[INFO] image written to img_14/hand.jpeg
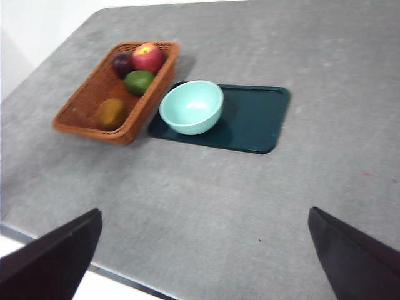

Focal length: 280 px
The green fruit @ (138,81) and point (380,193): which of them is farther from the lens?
green fruit @ (138,81)

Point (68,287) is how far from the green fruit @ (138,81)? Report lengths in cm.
56.1

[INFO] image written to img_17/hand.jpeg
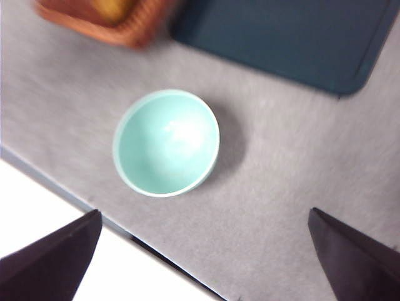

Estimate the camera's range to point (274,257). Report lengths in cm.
29.6

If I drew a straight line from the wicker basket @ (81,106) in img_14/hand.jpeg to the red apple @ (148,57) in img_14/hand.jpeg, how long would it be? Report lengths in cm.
18.7

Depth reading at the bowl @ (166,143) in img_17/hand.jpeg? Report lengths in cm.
35.3

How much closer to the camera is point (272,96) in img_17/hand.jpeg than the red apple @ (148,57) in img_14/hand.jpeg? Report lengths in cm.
28.4

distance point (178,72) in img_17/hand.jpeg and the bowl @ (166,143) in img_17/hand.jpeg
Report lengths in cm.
10.7

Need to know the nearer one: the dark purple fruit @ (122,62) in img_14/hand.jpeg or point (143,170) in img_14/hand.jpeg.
point (143,170) in img_14/hand.jpeg

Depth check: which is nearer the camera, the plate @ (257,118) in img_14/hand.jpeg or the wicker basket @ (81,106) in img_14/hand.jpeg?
plate

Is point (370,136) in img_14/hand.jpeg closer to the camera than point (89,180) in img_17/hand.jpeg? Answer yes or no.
no

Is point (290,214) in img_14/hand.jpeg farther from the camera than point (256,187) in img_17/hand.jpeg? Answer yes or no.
yes

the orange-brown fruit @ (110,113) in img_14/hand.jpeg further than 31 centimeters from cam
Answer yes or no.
yes

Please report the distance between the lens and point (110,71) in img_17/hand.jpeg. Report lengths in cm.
42.0

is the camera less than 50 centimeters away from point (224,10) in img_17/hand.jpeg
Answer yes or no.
yes

